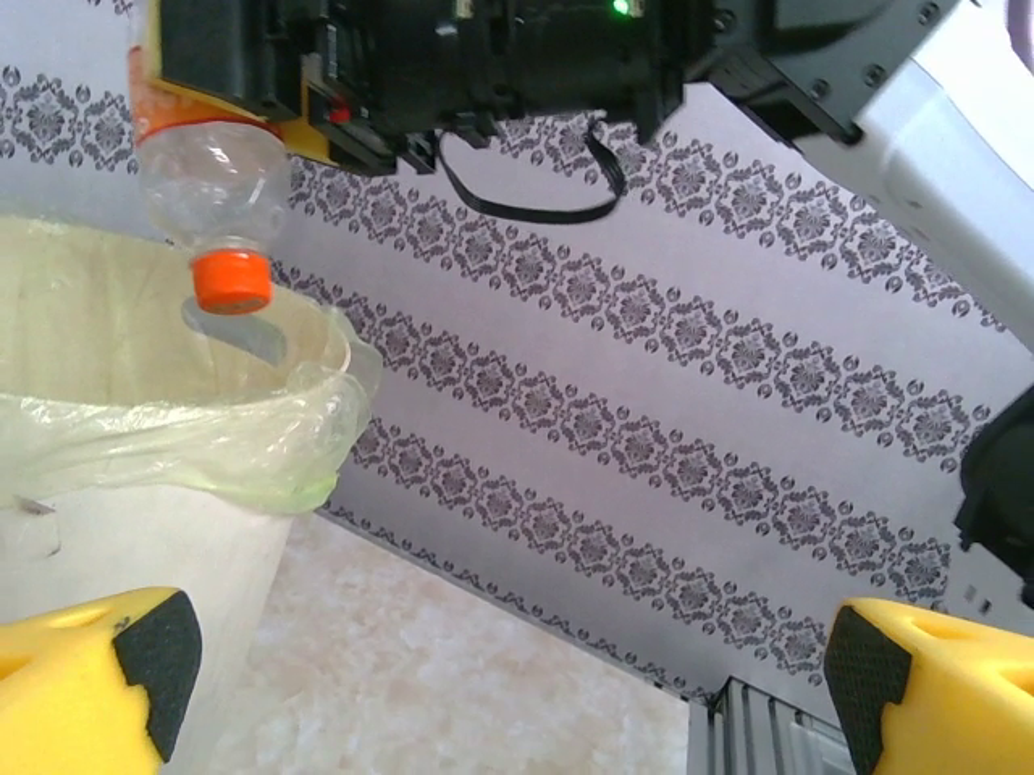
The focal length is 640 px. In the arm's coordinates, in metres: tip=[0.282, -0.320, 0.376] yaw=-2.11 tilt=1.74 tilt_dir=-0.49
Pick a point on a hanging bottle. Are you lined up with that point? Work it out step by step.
Hanging bottle: pixel (210, 180)
Spot straight below the gripper: below the picture
Offset right in the picture ≈ -0.135 m
Offset up in the picture ≈ 0.183 m
Picture right, in the arm's axes = (cos(yaw), sin(yaw)) = (cos(-2.11), sin(-2.11)) = (-0.513, -0.858)
Picture up, in the arm's axes = (-sin(yaw), cos(yaw)) = (0.858, -0.513)
Move = offset right * picture right + offset up * picture up = -0.135 * (-0.513, -0.858) + 0.183 * (0.858, -0.513) = (0.226, 0.022) m
Goal = tip + move = (0.282, -0.320) + (0.226, 0.022) = (0.508, -0.298) m
Distance to move = sqrt(0.226^2 + 0.022^2) = 0.227 m
Lined up (within 0.02 m)? 0.227 >= 0.02, so no
